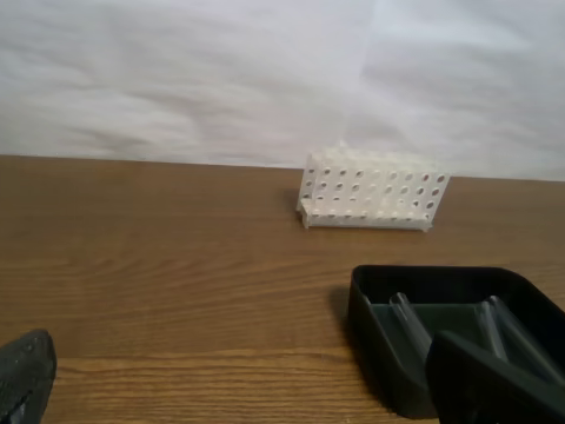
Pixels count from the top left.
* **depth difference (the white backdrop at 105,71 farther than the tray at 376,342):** 21.0 cm
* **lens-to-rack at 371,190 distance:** 50.3 cm
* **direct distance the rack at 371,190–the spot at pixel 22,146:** 52.4 cm
